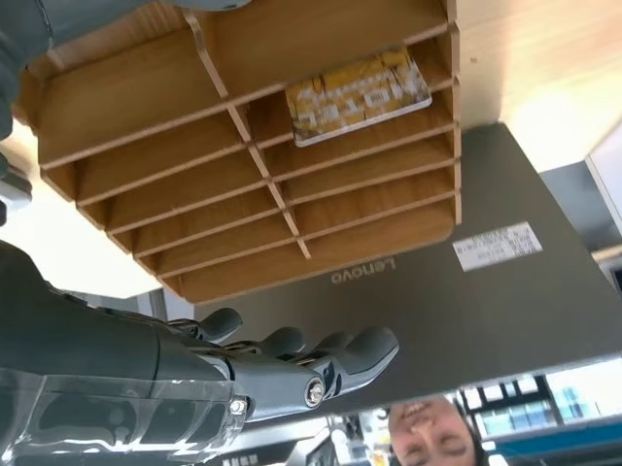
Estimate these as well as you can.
Q1. ok so point x=287, y=204 and point x=510, y=295, which one is further away from the camera in this shot
[1] point x=510, y=295 [2] point x=287, y=204
A1. [1]

Q2. In terms of distance from the camera, does point x=369, y=392 exceed point x=346, y=275?
[1] Yes [2] No
A2. [2]

Q3. If you measured from the camera, how much farther would point x=486, y=341 be than point x=111, y=61?
[1] 11.7 cm [2] 19.4 cm
A3. [1]

Q4. From the camera, how far is point x=97, y=57?
[1] 20.3 cm [2] 35.7 cm
A4. [1]

Q5. Judging from the image, how far is point x=111, y=61 from point x=369, y=392?
[1] 50.3 cm [2] 28.2 cm
A5. [2]

Q6. How far off is point x=97, y=57 from point x=287, y=204?
[1] 8.3 cm [2] 12.2 cm [3] 18.0 cm
A6. [2]

